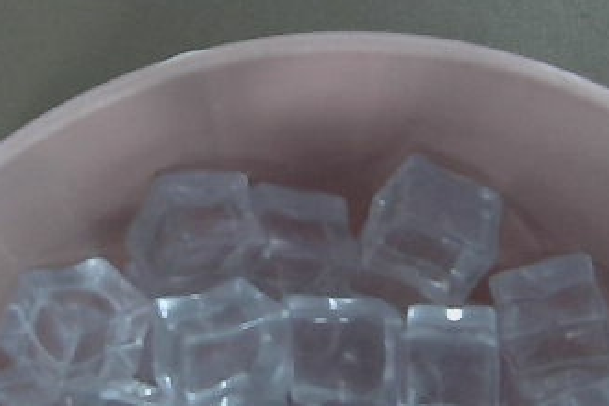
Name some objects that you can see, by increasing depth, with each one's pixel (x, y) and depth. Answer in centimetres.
- clear plastic cube: [431, 230]; 18.4 cm
- clear plastic cube: [194, 230]; 18.5 cm
- clear plastic cube: [310, 247]; 18.9 cm

